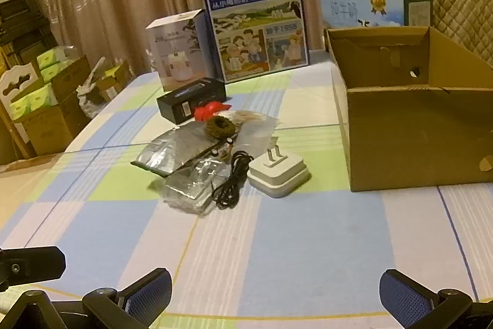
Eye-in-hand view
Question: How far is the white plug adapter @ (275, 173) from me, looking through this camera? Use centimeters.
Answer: about 39.9 centimeters

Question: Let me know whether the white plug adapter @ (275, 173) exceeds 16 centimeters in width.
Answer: no

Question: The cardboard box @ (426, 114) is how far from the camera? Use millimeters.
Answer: about 314 millimeters

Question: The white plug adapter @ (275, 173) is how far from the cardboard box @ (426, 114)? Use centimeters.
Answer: about 19.3 centimeters

